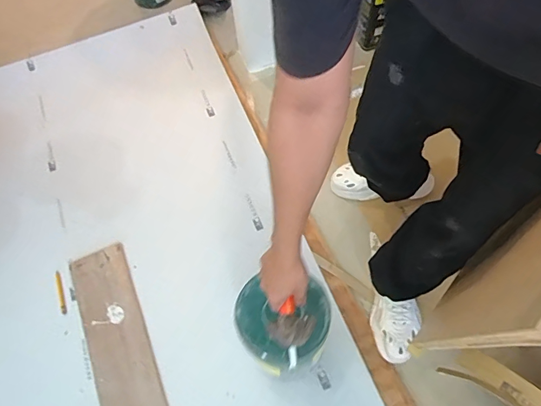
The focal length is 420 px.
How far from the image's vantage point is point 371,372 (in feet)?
3.086

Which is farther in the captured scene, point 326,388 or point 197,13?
point 197,13

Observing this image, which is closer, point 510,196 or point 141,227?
point 510,196

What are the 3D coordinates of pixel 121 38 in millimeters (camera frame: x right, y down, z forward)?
(-513, -569, 1438)

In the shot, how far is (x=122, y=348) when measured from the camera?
38.88 inches

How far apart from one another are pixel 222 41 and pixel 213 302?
898 mm

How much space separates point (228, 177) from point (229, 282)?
307 millimetres

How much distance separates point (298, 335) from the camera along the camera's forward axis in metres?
0.592

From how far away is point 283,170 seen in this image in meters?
0.439

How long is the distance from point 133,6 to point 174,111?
0.617m

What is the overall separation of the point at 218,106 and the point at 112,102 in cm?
34.3

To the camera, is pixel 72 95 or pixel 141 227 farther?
pixel 72 95

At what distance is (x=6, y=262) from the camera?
1.058m

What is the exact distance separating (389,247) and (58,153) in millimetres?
996

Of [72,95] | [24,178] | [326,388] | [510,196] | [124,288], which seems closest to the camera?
[510,196]

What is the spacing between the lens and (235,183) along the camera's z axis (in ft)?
3.878

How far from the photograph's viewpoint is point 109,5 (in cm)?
159.6

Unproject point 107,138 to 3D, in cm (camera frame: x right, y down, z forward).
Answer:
(-50.4, -20.0, 128.6)

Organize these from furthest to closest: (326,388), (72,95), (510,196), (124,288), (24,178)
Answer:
(72,95) → (24,178) → (124,288) → (326,388) → (510,196)

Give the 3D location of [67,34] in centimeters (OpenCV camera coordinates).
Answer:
(-75.6, -62.7, 155.4)

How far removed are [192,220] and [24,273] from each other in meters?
0.439

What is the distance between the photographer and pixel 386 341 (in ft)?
3.071

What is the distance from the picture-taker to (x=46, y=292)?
1.047m
